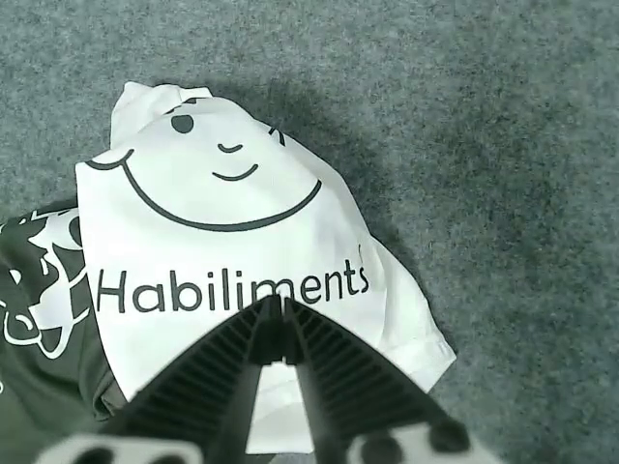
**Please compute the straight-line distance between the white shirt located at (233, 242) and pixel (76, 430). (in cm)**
16.5 cm

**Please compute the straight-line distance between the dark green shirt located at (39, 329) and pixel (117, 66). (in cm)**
18.2 cm

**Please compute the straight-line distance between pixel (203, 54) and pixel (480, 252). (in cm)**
22.6 cm

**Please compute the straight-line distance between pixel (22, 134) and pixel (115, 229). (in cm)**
18.8 cm

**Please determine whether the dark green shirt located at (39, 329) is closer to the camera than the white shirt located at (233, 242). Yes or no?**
no

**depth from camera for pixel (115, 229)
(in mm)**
186 mm

